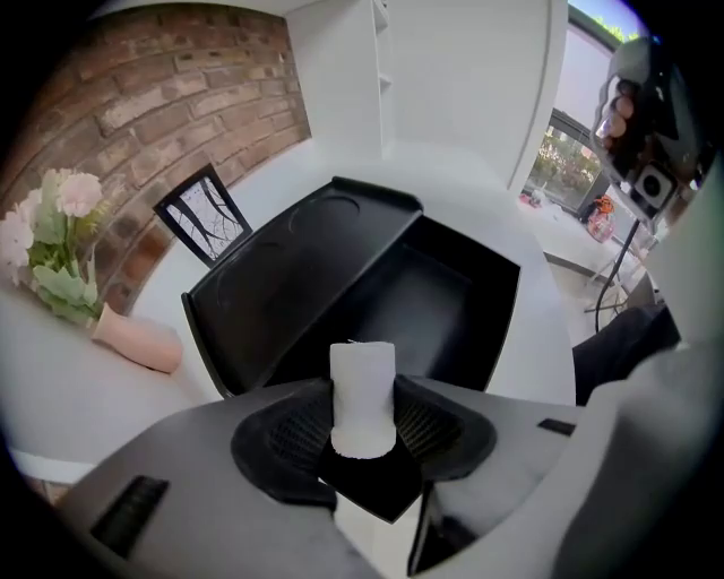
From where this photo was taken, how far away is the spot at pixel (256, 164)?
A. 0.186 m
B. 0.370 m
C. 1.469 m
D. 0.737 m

B

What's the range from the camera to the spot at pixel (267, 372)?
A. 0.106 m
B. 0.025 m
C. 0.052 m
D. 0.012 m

A

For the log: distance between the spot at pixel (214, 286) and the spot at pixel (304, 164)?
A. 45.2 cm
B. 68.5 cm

A

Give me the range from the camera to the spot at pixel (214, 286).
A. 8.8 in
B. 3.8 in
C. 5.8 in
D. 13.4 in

C

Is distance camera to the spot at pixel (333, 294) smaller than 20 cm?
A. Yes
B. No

A

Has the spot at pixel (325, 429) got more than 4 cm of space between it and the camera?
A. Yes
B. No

A

